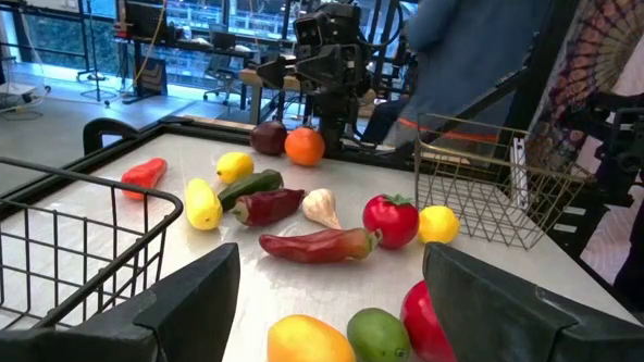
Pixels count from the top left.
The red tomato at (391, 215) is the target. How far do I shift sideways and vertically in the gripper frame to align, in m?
0.100 metres right / 0.109 metres down
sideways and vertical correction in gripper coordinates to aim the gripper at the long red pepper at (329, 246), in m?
0.022 metres right / 0.128 metres down
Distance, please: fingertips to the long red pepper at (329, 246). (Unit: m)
0.286 metres
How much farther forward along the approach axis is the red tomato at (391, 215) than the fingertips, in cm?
29.8 centimetres
